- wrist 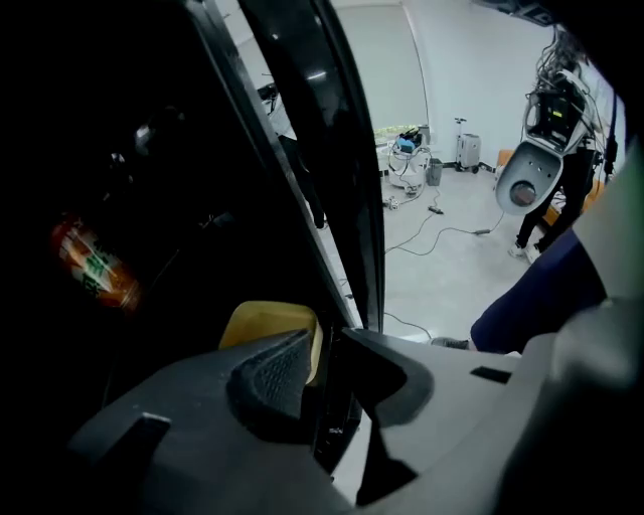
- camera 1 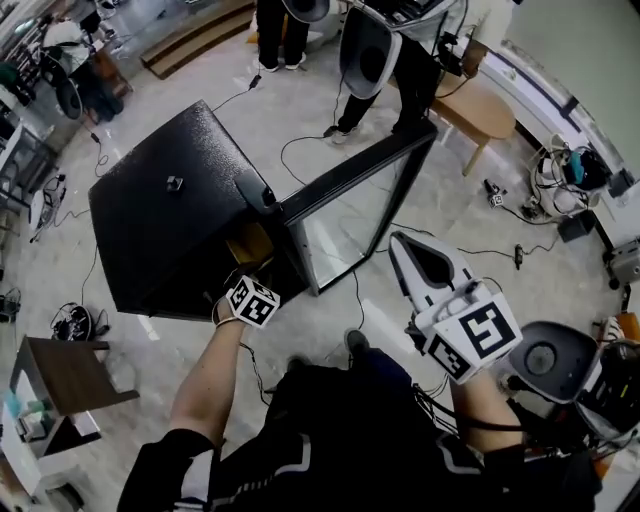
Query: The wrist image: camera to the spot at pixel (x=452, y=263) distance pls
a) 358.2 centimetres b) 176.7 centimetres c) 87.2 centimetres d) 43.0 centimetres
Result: c
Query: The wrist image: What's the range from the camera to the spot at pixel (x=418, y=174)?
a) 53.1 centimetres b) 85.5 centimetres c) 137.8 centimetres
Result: c
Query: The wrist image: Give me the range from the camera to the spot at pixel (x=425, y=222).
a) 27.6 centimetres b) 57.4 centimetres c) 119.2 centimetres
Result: c
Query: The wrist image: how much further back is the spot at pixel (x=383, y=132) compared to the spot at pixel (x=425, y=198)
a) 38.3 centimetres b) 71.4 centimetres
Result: a
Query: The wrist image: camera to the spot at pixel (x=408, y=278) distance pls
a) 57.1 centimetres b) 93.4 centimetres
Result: b
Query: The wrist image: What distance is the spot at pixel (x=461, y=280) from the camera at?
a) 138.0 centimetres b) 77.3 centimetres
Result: b
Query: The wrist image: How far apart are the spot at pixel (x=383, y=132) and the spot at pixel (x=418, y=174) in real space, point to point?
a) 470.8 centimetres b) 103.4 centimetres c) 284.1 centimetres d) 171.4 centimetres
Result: b
